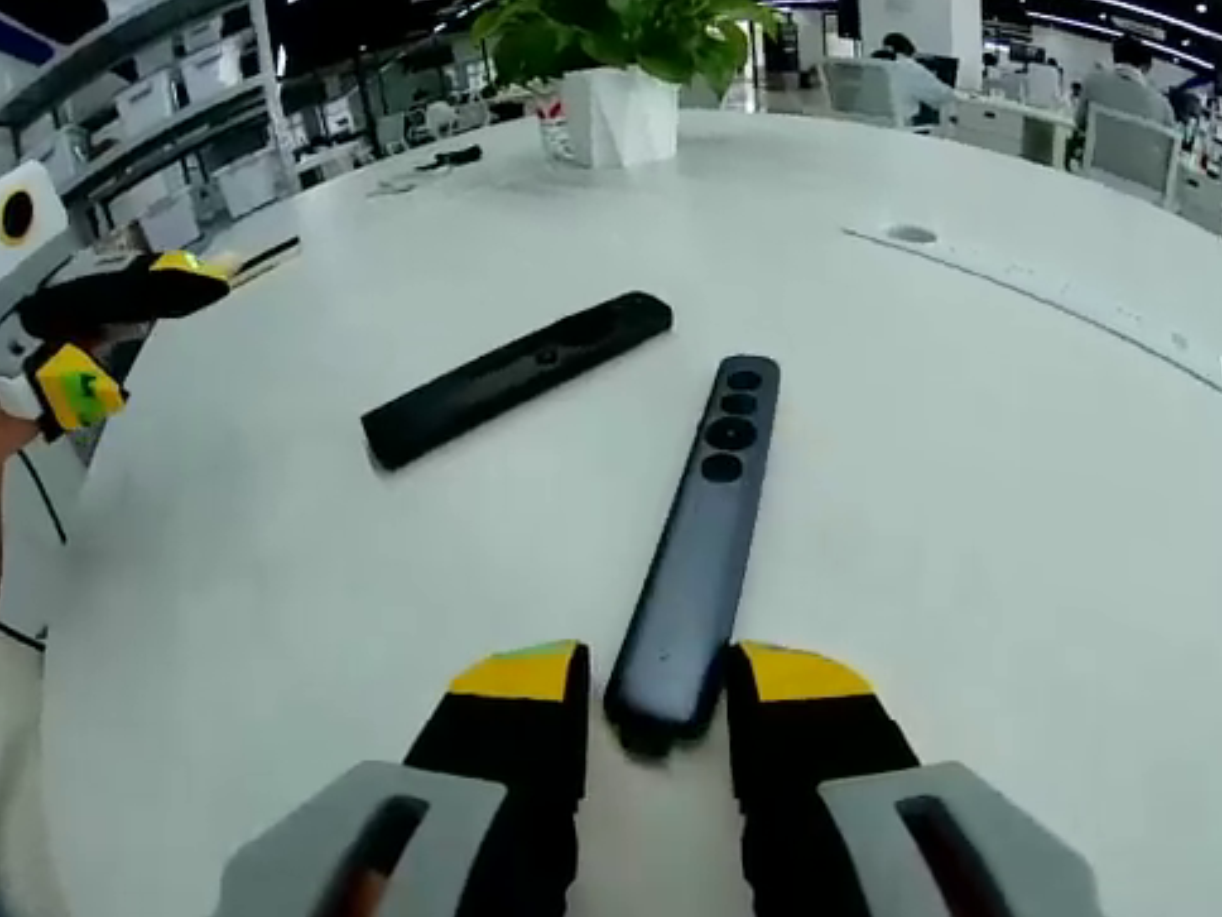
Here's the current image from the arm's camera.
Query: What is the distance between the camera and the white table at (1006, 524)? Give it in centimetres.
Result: about 14.1 cm
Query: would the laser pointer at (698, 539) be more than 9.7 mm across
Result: yep
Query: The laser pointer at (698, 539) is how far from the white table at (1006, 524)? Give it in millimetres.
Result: about 102 mm
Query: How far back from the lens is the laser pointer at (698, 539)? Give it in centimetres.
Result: about 13.9 cm
